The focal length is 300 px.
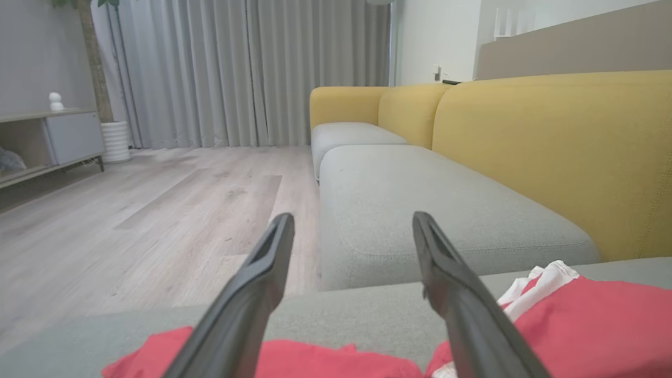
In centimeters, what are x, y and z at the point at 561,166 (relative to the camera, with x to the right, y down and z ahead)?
(59.5, -5.9, 74.7)

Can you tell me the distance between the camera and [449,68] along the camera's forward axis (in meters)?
2.004

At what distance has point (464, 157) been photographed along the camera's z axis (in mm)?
1248

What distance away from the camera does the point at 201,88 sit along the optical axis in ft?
11.006

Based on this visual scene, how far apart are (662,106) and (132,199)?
2275 mm

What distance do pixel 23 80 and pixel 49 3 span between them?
731 millimetres

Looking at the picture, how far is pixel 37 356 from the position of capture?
0.301m

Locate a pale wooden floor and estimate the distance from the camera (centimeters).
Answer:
[144,210], 167.0 centimeters

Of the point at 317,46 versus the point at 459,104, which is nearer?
the point at 459,104

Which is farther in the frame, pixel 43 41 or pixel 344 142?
pixel 43 41

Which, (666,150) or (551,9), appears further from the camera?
(551,9)

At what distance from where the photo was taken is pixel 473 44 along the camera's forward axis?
1700 mm

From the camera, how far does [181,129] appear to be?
345.2 centimetres

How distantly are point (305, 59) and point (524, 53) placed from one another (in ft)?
8.275

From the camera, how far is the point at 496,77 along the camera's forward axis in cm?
154.8

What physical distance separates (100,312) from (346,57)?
3.256 meters

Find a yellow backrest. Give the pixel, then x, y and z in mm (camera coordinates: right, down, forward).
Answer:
(583, 148), at (603, -100, 683)

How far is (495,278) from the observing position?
402 millimetres

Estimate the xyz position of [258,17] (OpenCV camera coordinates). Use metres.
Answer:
(-0.811, -1.808, 3.220)
